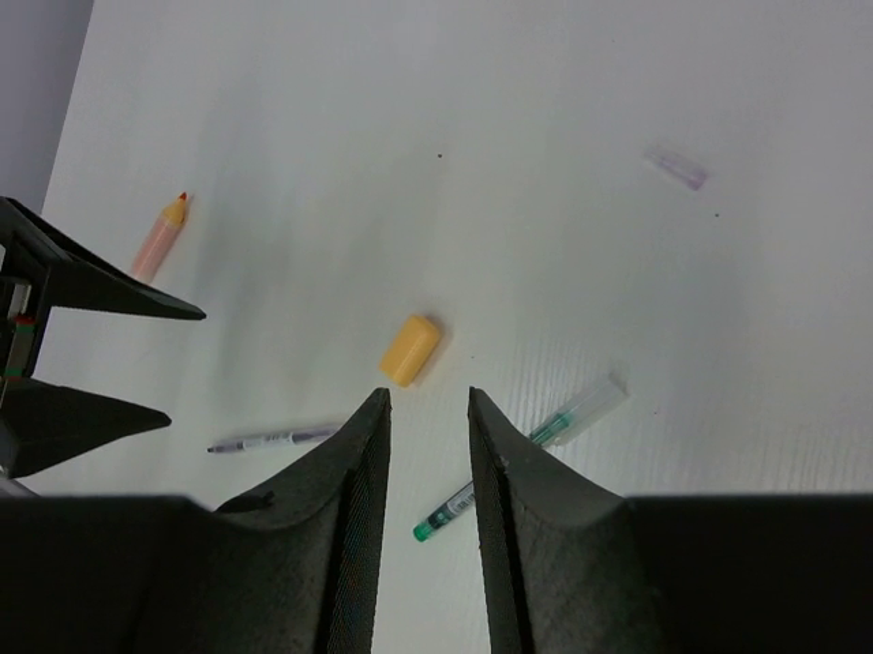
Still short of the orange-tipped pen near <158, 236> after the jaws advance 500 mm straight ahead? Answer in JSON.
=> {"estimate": false}
